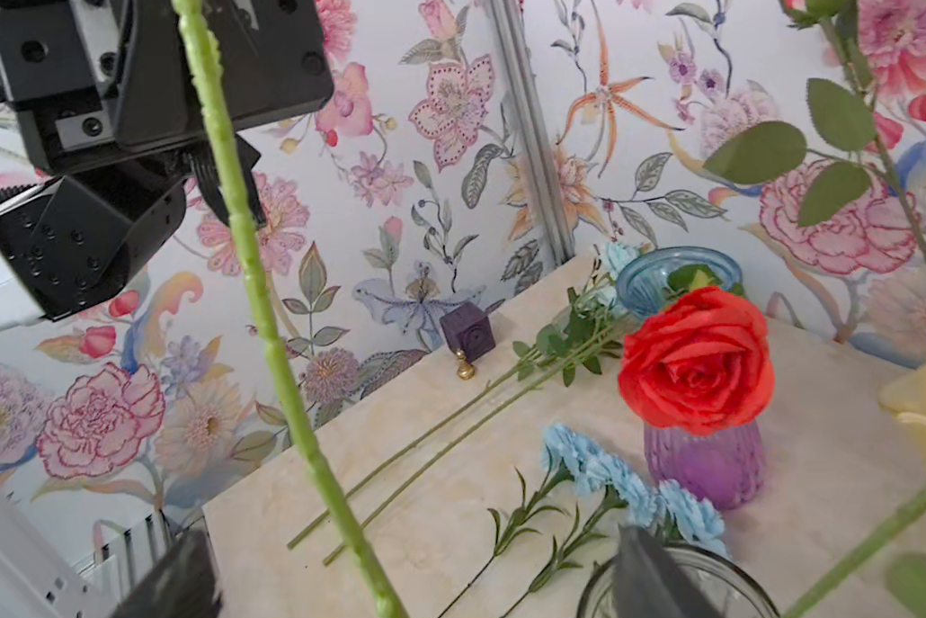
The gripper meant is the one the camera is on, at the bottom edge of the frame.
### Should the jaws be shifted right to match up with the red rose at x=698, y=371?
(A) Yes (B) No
A

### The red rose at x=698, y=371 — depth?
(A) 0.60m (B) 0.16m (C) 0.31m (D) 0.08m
C

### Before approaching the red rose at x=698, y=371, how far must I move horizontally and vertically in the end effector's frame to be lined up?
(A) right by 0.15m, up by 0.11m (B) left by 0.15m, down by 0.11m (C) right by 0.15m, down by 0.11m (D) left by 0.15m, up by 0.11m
C

